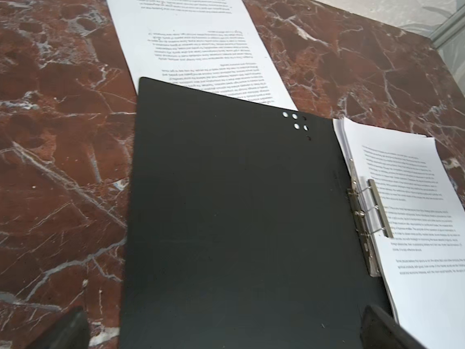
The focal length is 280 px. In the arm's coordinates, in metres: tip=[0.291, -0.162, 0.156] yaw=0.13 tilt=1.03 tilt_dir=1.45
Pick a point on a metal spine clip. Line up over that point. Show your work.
Metal spine clip: pixel (360, 208)
Going straight down, the gripper lands at: (149, 330)
Error right in the image ≈ 0.240 m
Error up in the image ≈ 0.121 m
Image right, in the arm's axes = (cos(yaw), sin(yaw)) = (cos(0.13), sin(0.13)) = (0.992, 0.130)
Image up, in the arm's axes = (-sin(yaw), cos(yaw)) = (-0.130, 0.992)
Move = error right × image right + error up × image up = 0.240 × (0.992, 0.130) + 0.121 × (-0.130, 0.992) = (0.222, 0.151) m
Target = tip + move = (0.291, -0.162) + (0.222, 0.151) = (0.513, -0.011) m
Length of the move = √(0.222² + 0.151²) = 0.268 m
Lined up to begin with (within 0.02 m)? 0.268 ≥ 0.02, so no
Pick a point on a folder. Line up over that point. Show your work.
Folder: pixel (251, 288)
Going straight down, the gripper lands at: (149, 330)
Error right in the image ≈ 0.088 m
Error up in the image ≈ 0.031 m
Image right, in the arm's axes = (cos(yaw), sin(yaw)) = (cos(0.13), sin(0.13)) = (0.992, 0.130)
Image up, in the arm's axes = (-sin(yaw), cos(yaw)) = (-0.130, 0.992)
Move = error right × image right + error up × image up = 0.088 × (0.992, 0.130) + 0.031 × (-0.130, 0.992) = (0.083, 0.042) m
Target = tip + move = (0.291, -0.162) + (0.083, 0.042) = (0.374, -0.120) m
Length of the move = √(0.083² + 0.042²) = 0.093 m
Lined up to begin with (within 0.02 m)? 0.093 ≥ 0.02, so no
